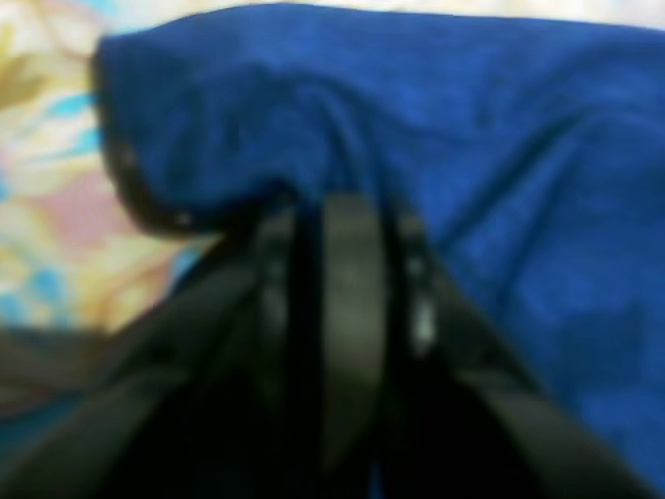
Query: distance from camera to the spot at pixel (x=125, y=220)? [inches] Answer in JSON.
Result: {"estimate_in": 5.1}
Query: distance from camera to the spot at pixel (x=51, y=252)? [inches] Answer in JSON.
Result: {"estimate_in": 5.0}
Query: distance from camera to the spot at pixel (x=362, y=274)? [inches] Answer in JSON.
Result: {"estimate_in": 3.9}
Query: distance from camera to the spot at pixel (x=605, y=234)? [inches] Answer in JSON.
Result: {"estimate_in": 5.3}
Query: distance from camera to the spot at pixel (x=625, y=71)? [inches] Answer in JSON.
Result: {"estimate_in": 5.5}
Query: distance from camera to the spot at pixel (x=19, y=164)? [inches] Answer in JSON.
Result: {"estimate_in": 5.0}
